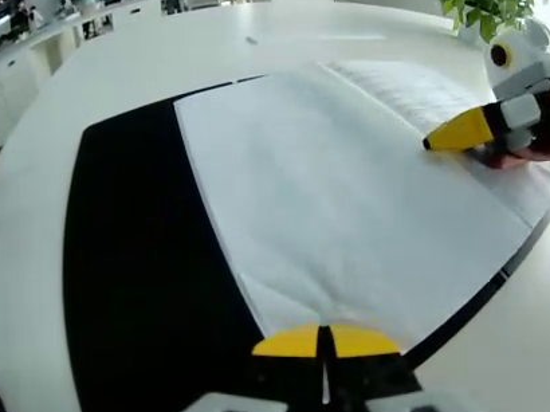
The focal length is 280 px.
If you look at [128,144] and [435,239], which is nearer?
[435,239]

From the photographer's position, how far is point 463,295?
0.125 m

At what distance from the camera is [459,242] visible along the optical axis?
146 mm

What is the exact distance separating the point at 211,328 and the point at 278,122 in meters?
0.176

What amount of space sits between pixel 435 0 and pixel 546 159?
287.3 centimetres

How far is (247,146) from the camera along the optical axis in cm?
21.8

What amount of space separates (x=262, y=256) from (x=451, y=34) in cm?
100.9

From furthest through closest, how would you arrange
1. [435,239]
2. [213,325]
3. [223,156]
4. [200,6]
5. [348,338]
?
[200,6] > [223,156] > [435,239] > [213,325] > [348,338]

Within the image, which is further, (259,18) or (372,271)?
(259,18)

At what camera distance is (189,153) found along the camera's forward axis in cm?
21.7

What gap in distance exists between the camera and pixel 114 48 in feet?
1.686

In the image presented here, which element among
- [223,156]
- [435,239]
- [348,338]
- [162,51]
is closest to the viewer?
[348,338]

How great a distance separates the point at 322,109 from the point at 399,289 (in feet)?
0.588

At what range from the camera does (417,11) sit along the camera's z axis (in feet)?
6.918

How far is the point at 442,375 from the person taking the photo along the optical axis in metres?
0.101

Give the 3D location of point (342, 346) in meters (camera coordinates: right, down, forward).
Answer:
(0.021, 0.048, 0.085)

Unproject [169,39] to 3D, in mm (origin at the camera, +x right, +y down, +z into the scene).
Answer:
(-240, -346, 500)

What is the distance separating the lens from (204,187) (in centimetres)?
19.1

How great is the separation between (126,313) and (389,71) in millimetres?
378

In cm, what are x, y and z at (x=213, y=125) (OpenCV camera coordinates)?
(-5.6, -7.1, 24.3)

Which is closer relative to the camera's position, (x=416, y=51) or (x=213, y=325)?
(x=213, y=325)

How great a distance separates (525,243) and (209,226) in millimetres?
221

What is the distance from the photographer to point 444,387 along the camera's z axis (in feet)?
0.316
